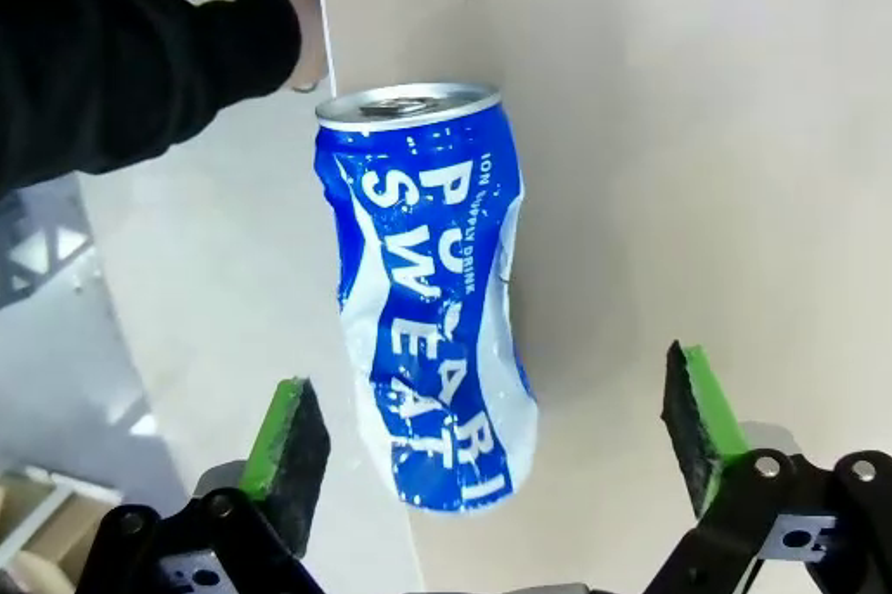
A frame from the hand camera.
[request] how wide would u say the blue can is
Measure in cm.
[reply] approximately 4.8 cm
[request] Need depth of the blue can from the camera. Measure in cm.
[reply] approximately 16.6 cm
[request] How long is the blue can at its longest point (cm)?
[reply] approximately 13.2 cm
